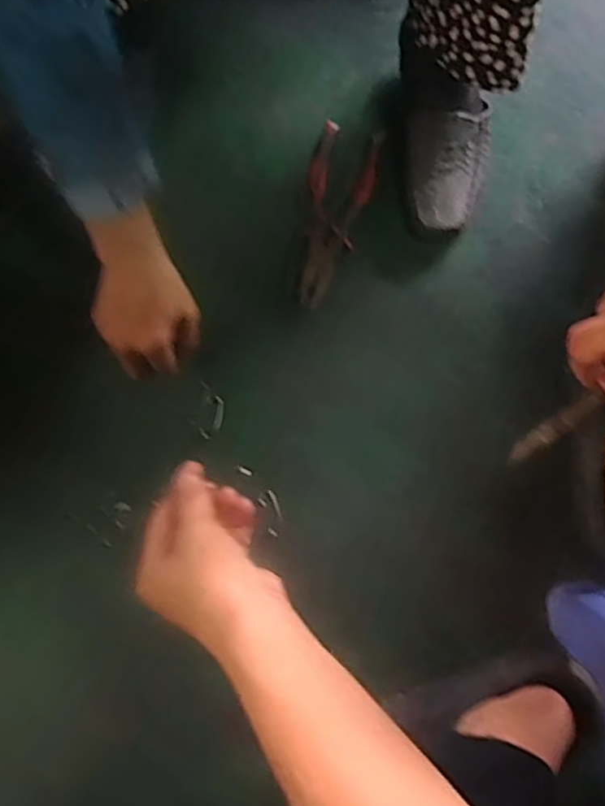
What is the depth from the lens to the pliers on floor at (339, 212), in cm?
66.1
